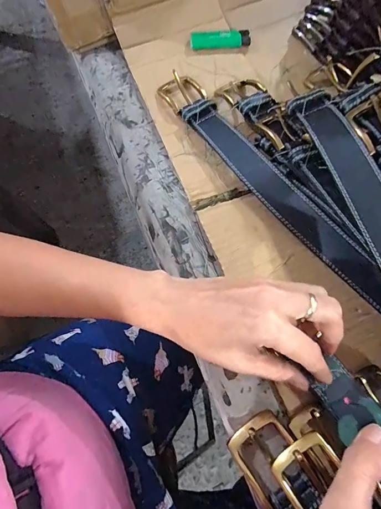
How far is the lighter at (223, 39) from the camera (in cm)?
41.3
